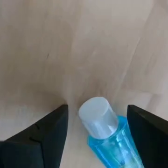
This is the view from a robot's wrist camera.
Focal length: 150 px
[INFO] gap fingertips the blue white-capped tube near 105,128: 14 mm
